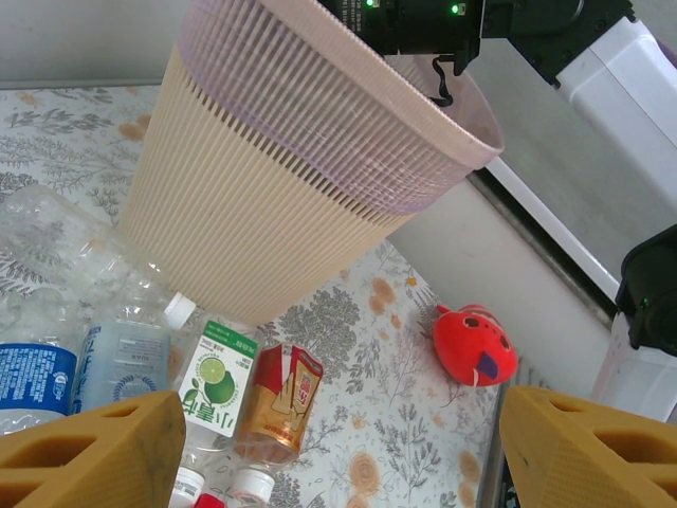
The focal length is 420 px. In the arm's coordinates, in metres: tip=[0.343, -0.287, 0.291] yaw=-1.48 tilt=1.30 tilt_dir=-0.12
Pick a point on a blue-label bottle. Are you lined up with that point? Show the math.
Blue-label bottle: pixel (32, 381)
Spot straight below the gripper: below the picture
Gap right in the picture ≈ -0.072 m
Gap up in the picture ≈ 0.084 m
Picture right, in the arm's axes = (cos(yaw), sin(yaw)) = (cos(-1.48), sin(-1.48)) = (0.091, -0.996)
Picture up, in the arm's axes = (-sin(yaw), cos(yaw)) = (0.996, 0.091)
Move = gap right × picture right + gap up × picture up = -0.072 × (0.091, -0.996) + 0.084 × (0.996, 0.091) = (0.077, 0.079) m
Goal = tip + move = (0.343, -0.287) + (0.077, 0.079) = (0.420, -0.208) m
Length of the move = √(0.077² + 0.079²) = 0.110 m
Lined up (within 0.02 m)? 0.110 ≥ 0.02, so no
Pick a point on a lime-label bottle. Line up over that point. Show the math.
Lime-label bottle: pixel (217, 379)
Spot straight below the gripper: below the picture
Gap right in the picture ≈ 0.049 m
Gap up in the picture ≈ 0.131 m
Picture right, in the arm's axes = (cos(yaw), sin(yaw)) = (cos(-1.48), sin(-1.48)) = (0.091, -0.996)
Picture up, in the arm's axes = (-sin(yaw), cos(yaw)) = (0.996, 0.091)
Move = gap right × picture right + gap up × picture up = 0.049 × (0.091, -0.996) + 0.131 × (0.996, 0.091) = (0.135, -0.037) m
Goal = tip + move = (0.343, -0.287) + (0.135, -0.037) = (0.478, -0.324) m
Length of the move = √(0.135² + (-0.037)²) = 0.140 m
Already lined up (within 0.02 m)? 0.140 ≥ 0.02, so no
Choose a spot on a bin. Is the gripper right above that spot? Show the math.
Bin: pixel (244, 201)
Spot straight below the gripper: below the picture
Gap right in the picture ≈ 0.001 m
Gap up in the picture ≈ 0.206 m
Picture right, in the arm's axes = (cos(yaw), sin(yaw)) = (cos(-1.48), sin(-1.48)) = (0.091, -0.996)
Picture up, in the arm's axes = (-sin(yaw), cos(yaw)) = (0.996, 0.091)
Move = gap right × picture right + gap up × picture up = 0.001 × (0.091, -0.996) + 0.206 × (0.996, 0.091) = (0.205, 0.018) m
Goal = tip + move = (0.343, -0.287) + (0.205, 0.018) = (0.548, -0.269) m
Length of the move = √(0.205² + 0.018²) = 0.206 m
Lined up (within 0.02 m)? 0.206 ≥ 0.02, so no
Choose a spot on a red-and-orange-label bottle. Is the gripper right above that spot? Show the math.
Red-and-orange-label bottle: pixel (281, 398)
Spot straight below the gripper: below the picture
Gap right in the picture ≈ 0.103 m
Gap up in the picture ≈ 0.124 m
Picture right, in the arm's axes = (cos(yaw), sin(yaw)) = (cos(-1.48), sin(-1.48)) = (0.091, -0.996)
Picture up, in the arm's axes = (-sin(yaw), cos(yaw)) = (0.996, 0.091)
Move = gap right × picture right + gap up × picture up = 0.103 × (0.091, -0.996) + 0.124 × (0.996, 0.091) = (0.133, -0.091) m
Goal = tip + move = (0.343, -0.287) + (0.133, -0.091) = (0.476, -0.378) m
Length of the move = √(0.133² + (-0.091)²) = 0.161 m
Lined up (within 0.02 m)? 0.161 ≥ 0.02, so no
